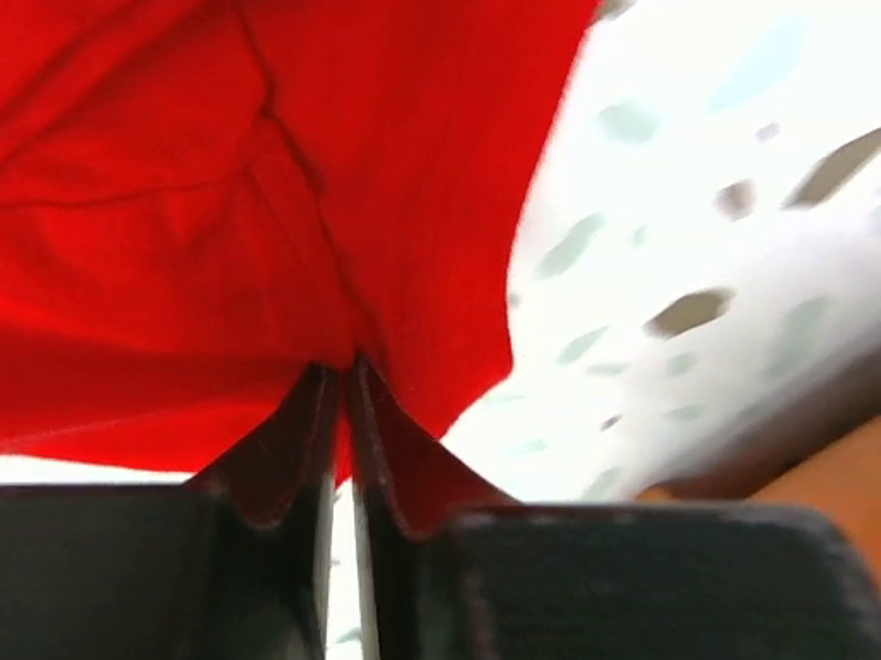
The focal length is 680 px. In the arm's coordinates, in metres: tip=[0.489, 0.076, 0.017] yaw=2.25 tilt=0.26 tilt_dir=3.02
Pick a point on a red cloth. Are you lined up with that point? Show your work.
Red cloth: pixel (153, 135)
Going straight down, the gripper lands at: (337, 353)
Error right in the image ≈ -0.031 m
Error up in the image ≈ 0.057 m
Image right, in the arm's axes = (cos(yaw), sin(yaw)) = (cos(2.25), sin(2.25)) = (-0.628, 0.778)
Image up, in the arm's axes = (-sin(yaw), cos(yaw)) = (-0.778, -0.628)
Move = error right * image right + error up * image up = -0.031 * (-0.628, 0.778) + 0.057 * (-0.778, -0.628) = (-0.025, -0.060) m
New position = tip + move = (0.489, 0.076) + (-0.025, -0.060) = (0.464, 0.016) m
Distance to move = sqrt((-0.025)^2 + (-0.060)^2) = 0.065 m
Lined up (within 0.02 m)? 0.065 >= 0.02, so no
